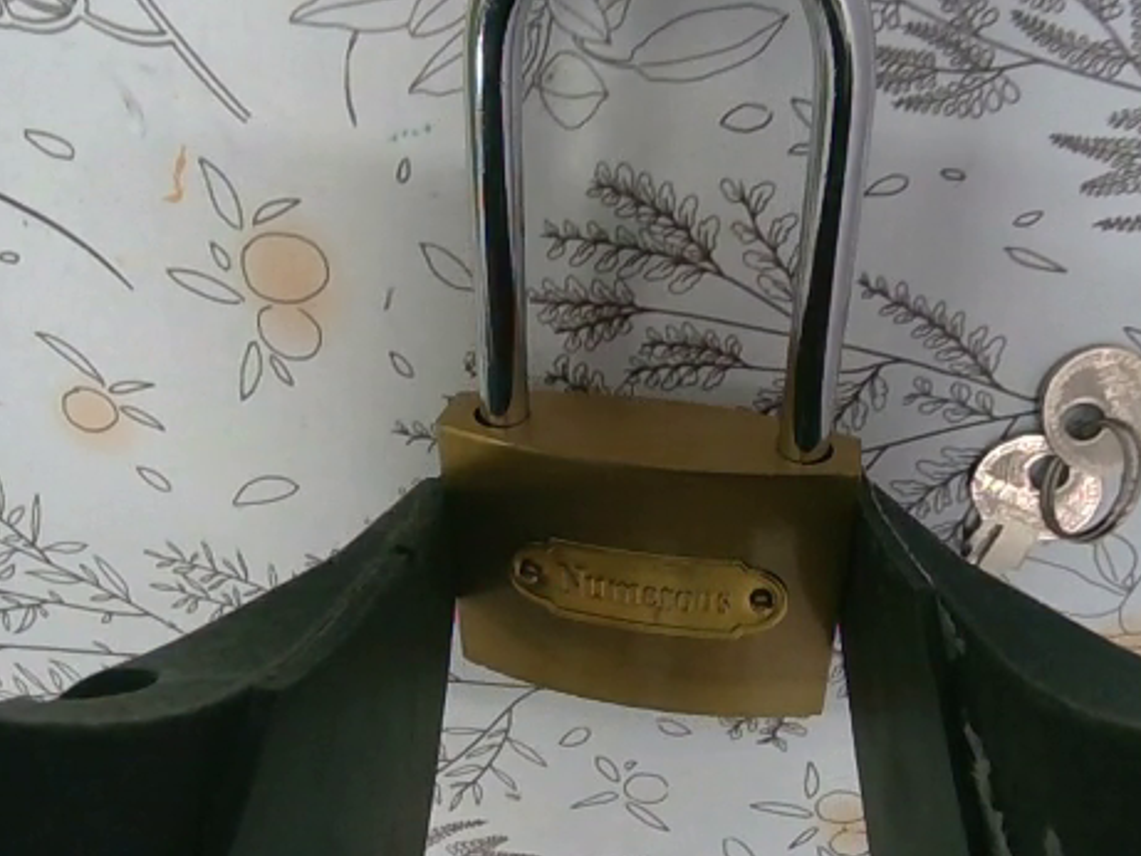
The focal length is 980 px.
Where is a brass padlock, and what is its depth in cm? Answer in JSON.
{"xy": [649, 550], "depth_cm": 13.2}
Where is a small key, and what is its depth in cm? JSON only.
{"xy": [1105, 379], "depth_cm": 14.3}
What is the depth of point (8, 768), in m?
0.046
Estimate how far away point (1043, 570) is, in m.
0.158
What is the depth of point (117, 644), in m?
0.171
